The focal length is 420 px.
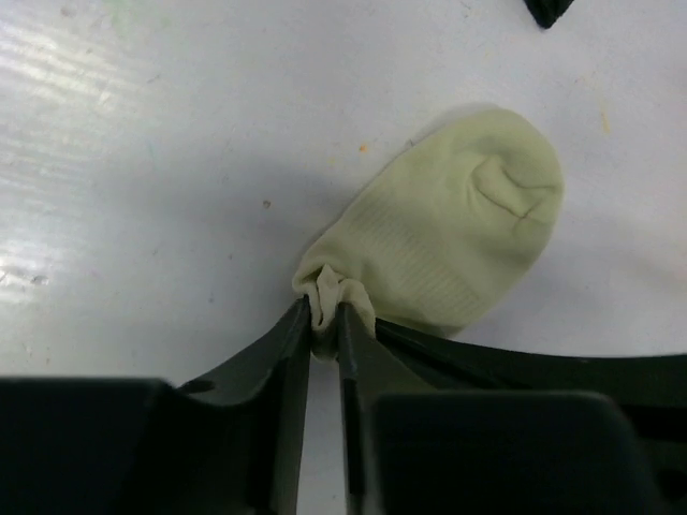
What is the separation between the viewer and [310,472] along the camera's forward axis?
0.625 feet

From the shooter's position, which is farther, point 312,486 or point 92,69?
point 312,486

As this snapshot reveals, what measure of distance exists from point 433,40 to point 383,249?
0.085 m

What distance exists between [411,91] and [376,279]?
0.251ft

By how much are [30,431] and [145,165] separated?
118 mm

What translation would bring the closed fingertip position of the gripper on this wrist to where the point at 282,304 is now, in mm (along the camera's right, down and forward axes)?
(-17, 0, 16)

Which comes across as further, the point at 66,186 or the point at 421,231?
the point at 421,231

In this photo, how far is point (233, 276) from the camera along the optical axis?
0.507 ft

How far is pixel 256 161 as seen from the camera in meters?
0.148

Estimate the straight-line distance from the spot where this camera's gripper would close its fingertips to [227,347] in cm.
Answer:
4.2

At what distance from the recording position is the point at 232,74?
0.454 ft

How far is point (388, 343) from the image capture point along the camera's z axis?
0.498ft

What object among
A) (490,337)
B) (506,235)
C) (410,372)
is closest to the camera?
(410,372)

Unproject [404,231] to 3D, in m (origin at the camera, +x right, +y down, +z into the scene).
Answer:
(0.026, -0.012, 0.174)

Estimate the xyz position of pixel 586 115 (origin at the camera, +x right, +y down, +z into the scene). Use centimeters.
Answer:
(12.4, -7.3, 21.0)

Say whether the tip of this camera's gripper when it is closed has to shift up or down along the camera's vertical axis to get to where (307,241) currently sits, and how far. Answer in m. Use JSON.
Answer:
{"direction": "up", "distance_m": 0.025}

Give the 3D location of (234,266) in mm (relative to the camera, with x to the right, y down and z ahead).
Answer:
(-39, 2, 154)

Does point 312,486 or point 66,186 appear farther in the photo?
point 312,486

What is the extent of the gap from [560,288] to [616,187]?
0.065 m

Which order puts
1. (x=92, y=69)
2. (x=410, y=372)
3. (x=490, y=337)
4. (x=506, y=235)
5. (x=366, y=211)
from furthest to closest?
(x=490, y=337)
(x=506, y=235)
(x=366, y=211)
(x=92, y=69)
(x=410, y=372)

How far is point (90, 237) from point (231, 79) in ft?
0.224

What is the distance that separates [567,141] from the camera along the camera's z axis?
208 millimetres

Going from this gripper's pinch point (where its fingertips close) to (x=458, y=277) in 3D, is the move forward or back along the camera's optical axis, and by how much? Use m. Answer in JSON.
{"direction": "forward", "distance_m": 0.035}

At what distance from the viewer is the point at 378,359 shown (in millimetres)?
91

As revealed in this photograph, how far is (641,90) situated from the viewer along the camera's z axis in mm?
223

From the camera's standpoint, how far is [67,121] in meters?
0.123

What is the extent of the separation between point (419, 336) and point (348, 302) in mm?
28
